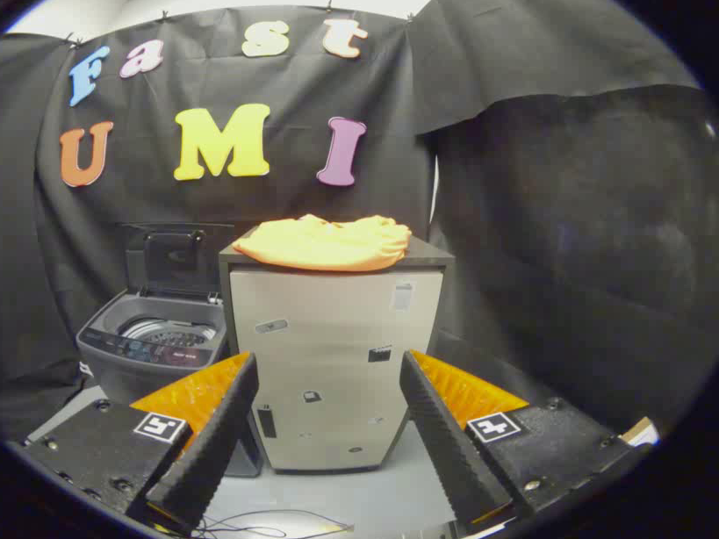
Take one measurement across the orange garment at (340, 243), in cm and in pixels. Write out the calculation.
Real size ≈ 27.5 cm
Opposite edges: (236, 240), (407, 245)
Apparent size = sqrt((407 - 236)^2 + (245 - 240)^2) = 171 px
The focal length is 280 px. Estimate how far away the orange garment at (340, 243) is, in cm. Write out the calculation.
Depth = focal length * real size / apparent size = 280 * 27.5 / 171 = 45.0 cm
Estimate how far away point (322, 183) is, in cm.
101.8
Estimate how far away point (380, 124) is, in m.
0.974
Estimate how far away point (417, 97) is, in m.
0.907
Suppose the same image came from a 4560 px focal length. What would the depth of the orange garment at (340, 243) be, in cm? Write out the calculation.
Depth = focal length * real size / apparent size = 4560 * 27.5 / 171 = 733.3 cm
